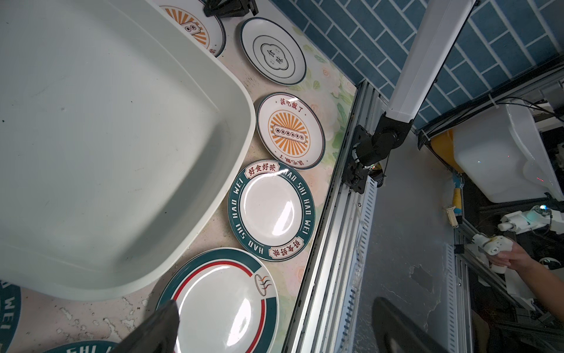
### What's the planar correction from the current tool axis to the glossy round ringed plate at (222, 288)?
0.079 m to the left and 0.175 m down

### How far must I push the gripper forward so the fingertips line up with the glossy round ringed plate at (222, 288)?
Approximately 0.153 m

